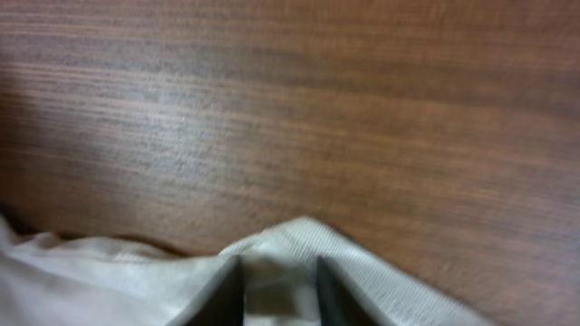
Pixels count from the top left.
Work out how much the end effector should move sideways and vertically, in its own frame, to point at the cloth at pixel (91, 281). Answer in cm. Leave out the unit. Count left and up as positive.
[+8.2, -2.5]
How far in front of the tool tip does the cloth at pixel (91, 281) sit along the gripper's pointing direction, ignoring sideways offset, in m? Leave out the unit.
0.018
